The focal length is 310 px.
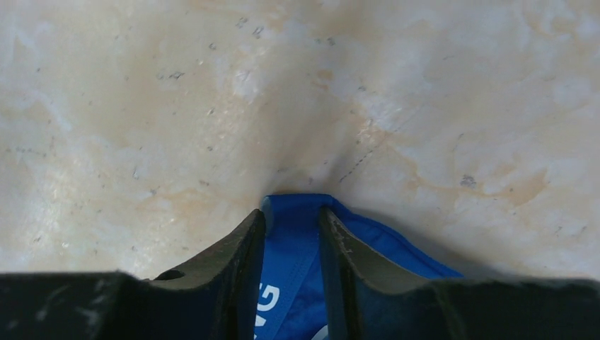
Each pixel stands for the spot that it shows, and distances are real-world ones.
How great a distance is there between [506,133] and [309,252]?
105 millimetres

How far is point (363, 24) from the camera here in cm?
11.5

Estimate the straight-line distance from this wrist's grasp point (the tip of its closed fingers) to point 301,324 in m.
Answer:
0.071

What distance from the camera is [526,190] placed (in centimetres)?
14.2

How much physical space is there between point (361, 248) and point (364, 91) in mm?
65

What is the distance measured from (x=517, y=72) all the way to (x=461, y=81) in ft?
0.071

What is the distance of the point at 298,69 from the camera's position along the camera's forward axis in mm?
123

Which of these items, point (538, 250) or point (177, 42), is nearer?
point (177, 42)

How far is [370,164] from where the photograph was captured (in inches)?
5.48

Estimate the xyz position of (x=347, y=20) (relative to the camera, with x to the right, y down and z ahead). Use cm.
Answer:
(1.8, -5.7, 11.4)

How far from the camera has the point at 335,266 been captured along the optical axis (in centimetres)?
8.0

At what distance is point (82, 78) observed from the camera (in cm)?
12.7

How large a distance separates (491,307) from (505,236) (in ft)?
0.486

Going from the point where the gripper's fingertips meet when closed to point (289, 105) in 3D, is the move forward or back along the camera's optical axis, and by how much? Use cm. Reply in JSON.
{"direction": "back", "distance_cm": 2.0}

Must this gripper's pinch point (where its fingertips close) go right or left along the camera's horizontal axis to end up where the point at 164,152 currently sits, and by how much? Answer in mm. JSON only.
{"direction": "left", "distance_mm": 59}

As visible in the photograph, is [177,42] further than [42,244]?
No

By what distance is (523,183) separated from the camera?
0.460 ft

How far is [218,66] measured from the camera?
0.123 meters

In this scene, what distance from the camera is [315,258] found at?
0.158 metres

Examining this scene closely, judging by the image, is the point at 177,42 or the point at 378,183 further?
the point at 378,183

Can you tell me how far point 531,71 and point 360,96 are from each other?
0.067m

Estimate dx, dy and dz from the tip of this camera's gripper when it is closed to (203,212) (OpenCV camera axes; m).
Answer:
(-0.045, 0.000, 0.004)

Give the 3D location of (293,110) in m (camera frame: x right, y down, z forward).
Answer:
(-0.003, -0.026, 0.130)

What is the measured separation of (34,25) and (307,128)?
11.5cm

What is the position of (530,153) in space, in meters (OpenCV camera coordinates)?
(0.102, -0.008, 0.134)
